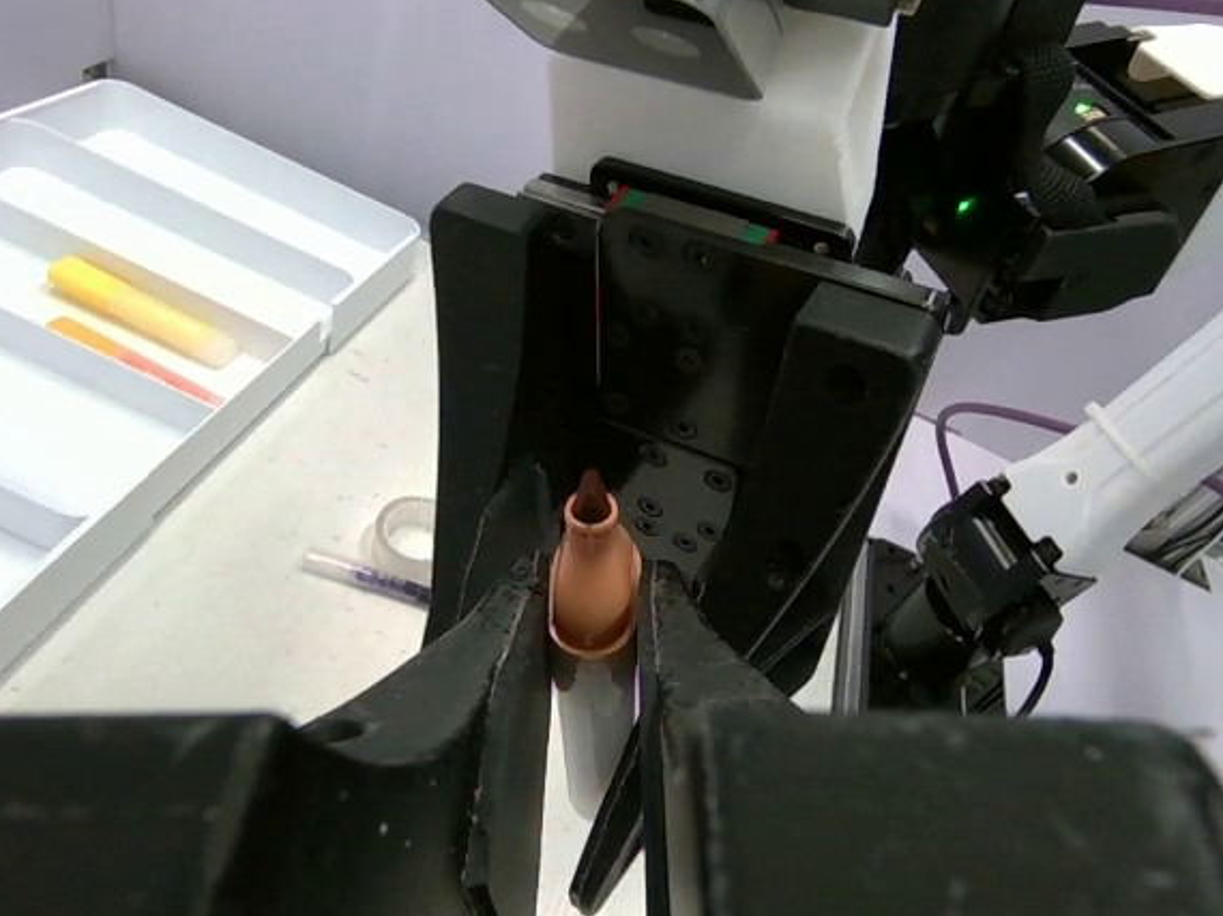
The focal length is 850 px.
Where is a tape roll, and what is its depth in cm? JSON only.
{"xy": [404, 513], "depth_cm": 49.5}
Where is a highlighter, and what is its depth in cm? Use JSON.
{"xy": [67, 327], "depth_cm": 48.4}
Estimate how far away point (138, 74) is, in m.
0.745
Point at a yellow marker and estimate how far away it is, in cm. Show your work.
Pixel: (80, 282)
Edge pixels: (53, 268), (233, 358)
Apparent size = √((233 - 53)² + (358 - 268)²) = 201 px
Actual size ≈ 11.8 cm
Distance from the camera = focal length × actual size / apparent size = 850 × 11.8 / 201 = 49.9 cm
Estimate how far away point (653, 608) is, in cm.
11.6
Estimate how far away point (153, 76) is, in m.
0.743
